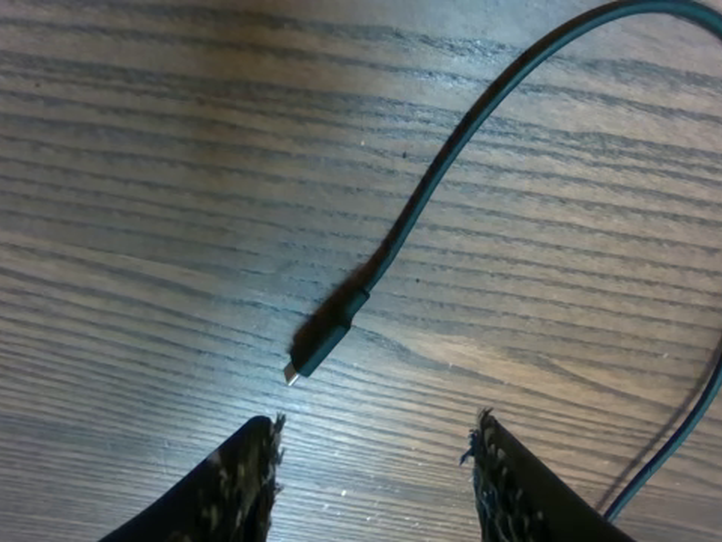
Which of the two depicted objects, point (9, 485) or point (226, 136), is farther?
point (9, 485)

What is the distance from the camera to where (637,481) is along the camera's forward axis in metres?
0.21

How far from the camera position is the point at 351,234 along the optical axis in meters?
0.15

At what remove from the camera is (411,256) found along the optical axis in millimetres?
159

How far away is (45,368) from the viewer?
0.559 feet

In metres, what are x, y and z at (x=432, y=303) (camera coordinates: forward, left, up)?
(0.167, -0.025, -0.011)

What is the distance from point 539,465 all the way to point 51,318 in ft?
0.51

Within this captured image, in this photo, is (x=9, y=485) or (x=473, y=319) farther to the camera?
(x=9, y=485)

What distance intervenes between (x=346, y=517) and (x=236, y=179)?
15.0 cm

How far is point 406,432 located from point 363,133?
11.6 centimetres

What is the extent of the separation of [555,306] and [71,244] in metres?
0.16

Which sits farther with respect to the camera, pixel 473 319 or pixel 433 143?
pixel 473 319

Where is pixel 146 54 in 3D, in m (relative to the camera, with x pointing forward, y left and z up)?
(0.131, 0.056, 0.057)

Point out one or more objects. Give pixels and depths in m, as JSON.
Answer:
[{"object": "small plug", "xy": [309, 357], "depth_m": 0.171}]

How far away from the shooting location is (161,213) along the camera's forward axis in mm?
149

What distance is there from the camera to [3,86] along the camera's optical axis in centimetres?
13.3

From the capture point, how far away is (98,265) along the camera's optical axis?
0.16 meters

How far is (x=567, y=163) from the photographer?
0.15 metres
